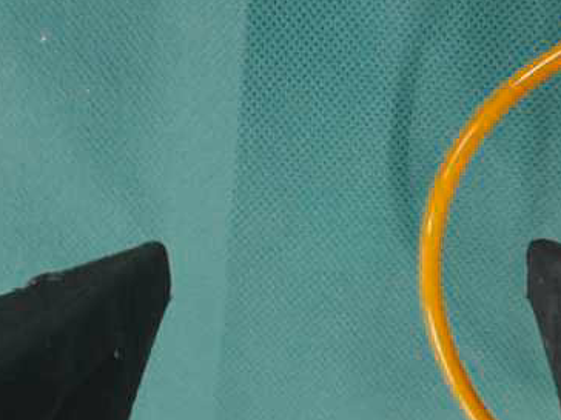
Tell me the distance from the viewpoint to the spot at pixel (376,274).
23 cm
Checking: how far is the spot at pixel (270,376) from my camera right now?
25 cm
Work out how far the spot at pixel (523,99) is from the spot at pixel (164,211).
9 cm
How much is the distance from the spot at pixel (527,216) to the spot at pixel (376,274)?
4 cm
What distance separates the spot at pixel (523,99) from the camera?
21 cm
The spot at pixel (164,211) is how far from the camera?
24 cm
